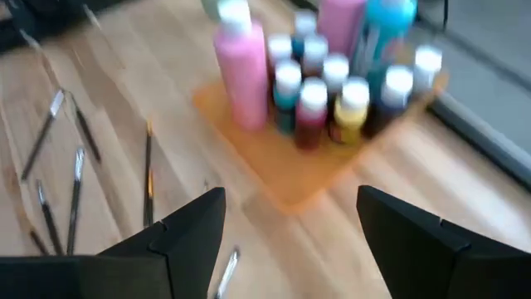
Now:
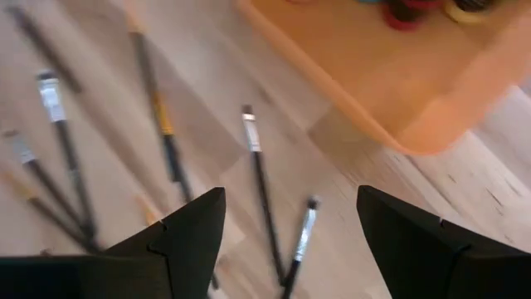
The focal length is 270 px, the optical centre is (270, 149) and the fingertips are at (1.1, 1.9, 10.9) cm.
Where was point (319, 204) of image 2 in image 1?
[240, 256]
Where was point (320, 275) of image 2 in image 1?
out of view
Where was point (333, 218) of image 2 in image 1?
[249, 266]
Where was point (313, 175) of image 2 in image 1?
[239, 235]
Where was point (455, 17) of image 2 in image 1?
[333, 150]
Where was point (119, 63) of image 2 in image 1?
[133, 151]
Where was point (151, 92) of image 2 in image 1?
[147, 169]
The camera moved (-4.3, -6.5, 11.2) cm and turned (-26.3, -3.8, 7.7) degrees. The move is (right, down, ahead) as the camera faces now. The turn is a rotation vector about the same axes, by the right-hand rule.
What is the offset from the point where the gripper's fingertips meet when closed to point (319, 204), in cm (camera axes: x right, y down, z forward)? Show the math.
In image 1: (240, 256)
Lens distortion: small
Without the rotation = (240, 256) rotated by (26.3, 3.8, -7.7) degrees = (265, 129)
Shift in y = 129 − 204 = -75 px
Pixels from centre = 129 − 149 = -20 px
Depth = (focal length × move down − pixels from centre × move ahead) / shift = (270 × (-6.5) − (-20) × 11.2) / (-75) = (-1755 − (-224)) / (-75) = -1531 / (-75) = 20.4 cm
Right of the camera = (x − centre x) × depth / focal length = (319 − 270) × 20.4 / 270 = 3.7 cm
Down from the camera = (y − centre y) × depth / focal length = (204 − 149) × 20.4 / 270 = 4.2 cm
From the fingertips = (right, down, depth) − fingertips = (3.7, 4.2, 20.4) − (1.1, 1.9, 10.9) = (2.6, 2.3, 9.5) cm
Would the fingertips close on that exact spot? no
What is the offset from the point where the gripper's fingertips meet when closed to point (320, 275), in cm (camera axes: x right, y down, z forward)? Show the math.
In image 1: out of view, so can't triangulate
Estimated depth ≈ 20.3 cm
Right of the camera = (x − centre x) × depth / focal length = (320 − 270) × 20.3 / 270 = 3.8 cm
Down from the camera = (y − centre y) × depth / focal length = (275 − 149) × 20.3 / 270 = 9.5 cm
From the fingertips = (right, down, depth) − fingertips = (3.8, 9.5, 20.3) − (1.1, 1.9, 10.9) = (2.7, 7.6, 9.4) cm
Would the fingertips close on that exact spot? no
